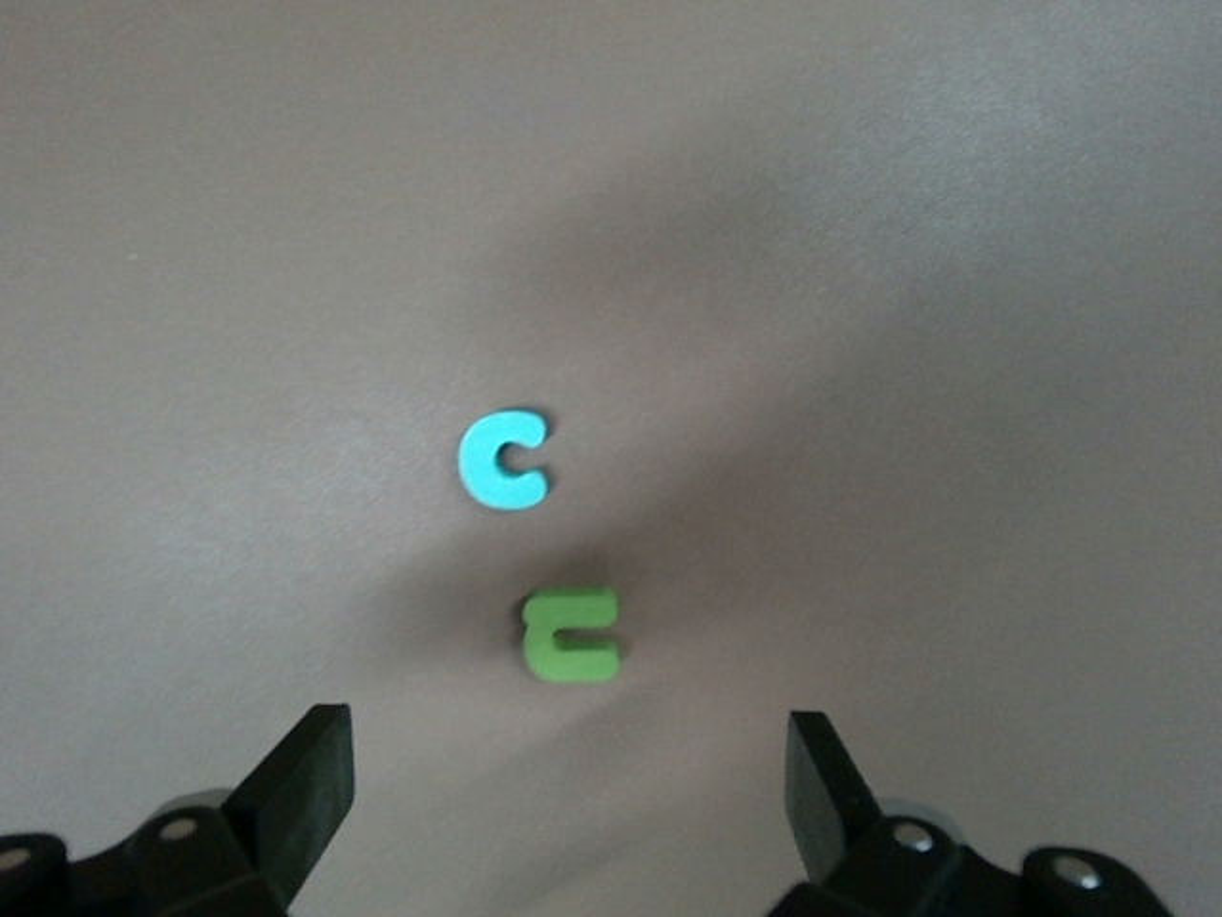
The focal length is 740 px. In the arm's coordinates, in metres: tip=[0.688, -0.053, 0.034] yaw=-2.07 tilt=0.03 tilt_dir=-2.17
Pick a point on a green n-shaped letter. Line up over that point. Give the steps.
Green n-shaped letter: at (558, 658)
Spot straight below the gripper: (575, 684)
Offset right in the picture ≈ -0.004 m
Offset up in the picture ≈ 0.011 m
Picture right, in the arm's axes = (cos(yaw), sin(yaw)) = (cos(-2.07), sin(-2.07)) = (-0.479, -0.878)
Picture up, in the arm's axes = (-sin(yaw), cos(yaw)) = (0.878, -0.479)
Move = offset right × picture right + offset up × picture up = -0.004 × (-0.479, -0.878) + 0.011 × (0.878, -0.479) = (0.012, -0.002) m
New position = tip + move = (0.688, -0.053) + (0.012, -0.002) = (0.700, -0.055) m
Distance to move = √(0.012² + (-0.002)²) = 0.012 m
Already lined up (within 0.02 m)? 0.012 < 0.02, so yes
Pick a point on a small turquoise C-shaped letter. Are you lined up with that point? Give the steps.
Small turquoise C-shaped letter: at (499, 488)
Spot straight below the gripper: (575, 684)
Offset right in the picture ≈ -0.018 m
Offset up in the picture ≈ 0.055 m
Picture right, in the arm's axes = (cos(yaw), sin(yaw)) = (cos(-2.07), sin(-2.07)) = (-0.479, -0.878)
Picture up, in the arm's axes = (-sin(yaw), cos(yaw)) = (0.878, -0.479)
Move = offset right × picture right + offset up × picture up = -0.018 × (-0.479, -0.878) + 0.055 × (0.878, -0.479) = (0.057, -0.011) m
New position = tip + move = (0.688, -0.053) + (0.057, -0.011) = (0.745, -0.064) m
Distance to move = √(0.057² + (-0.011)²) = 0.058 m
Lined up (within 0.02 m)? 0.058 ≥ 0.02, so no
